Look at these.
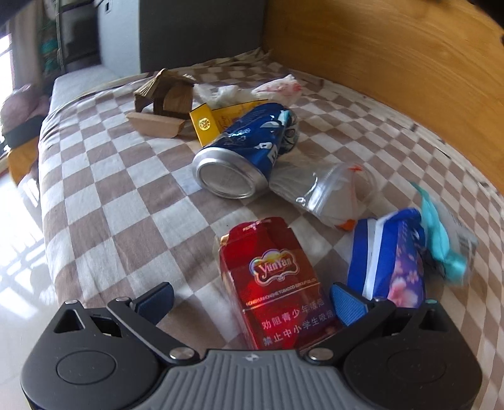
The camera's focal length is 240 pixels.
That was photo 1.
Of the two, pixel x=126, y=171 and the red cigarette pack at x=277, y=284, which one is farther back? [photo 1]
Pixel x=126, y=171
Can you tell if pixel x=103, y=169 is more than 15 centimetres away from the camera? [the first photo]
Yes
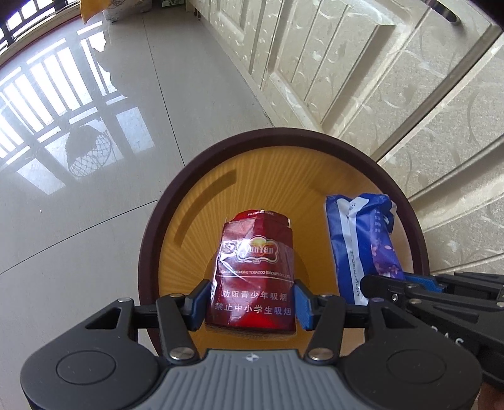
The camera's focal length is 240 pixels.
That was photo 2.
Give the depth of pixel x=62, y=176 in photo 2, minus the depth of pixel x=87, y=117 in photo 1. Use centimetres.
11.8 centimetres
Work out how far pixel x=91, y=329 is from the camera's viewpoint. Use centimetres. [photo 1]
6.3 centimetres
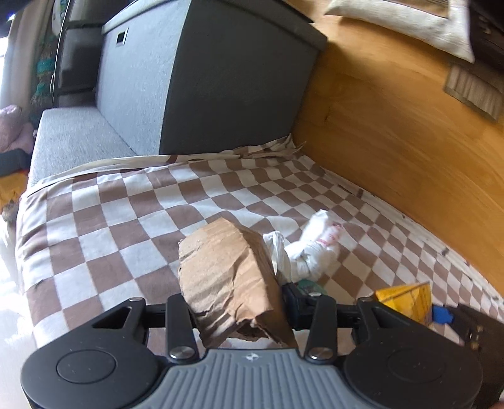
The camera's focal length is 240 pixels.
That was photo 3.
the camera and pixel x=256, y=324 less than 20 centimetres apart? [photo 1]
Yes
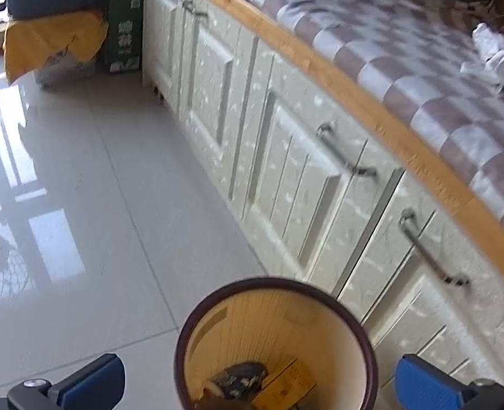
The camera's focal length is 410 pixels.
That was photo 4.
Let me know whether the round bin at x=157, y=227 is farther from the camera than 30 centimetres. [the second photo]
No
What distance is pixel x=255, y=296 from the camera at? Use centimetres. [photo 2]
12.7 centimetres
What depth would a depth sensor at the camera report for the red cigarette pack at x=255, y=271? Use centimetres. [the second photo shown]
13.5 centimetres
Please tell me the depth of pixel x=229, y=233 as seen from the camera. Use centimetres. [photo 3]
12.1 centimetres
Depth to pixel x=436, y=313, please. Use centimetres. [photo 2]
7.7 centimetres
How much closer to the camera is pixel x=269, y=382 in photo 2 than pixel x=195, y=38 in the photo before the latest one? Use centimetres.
20.2 centimetres
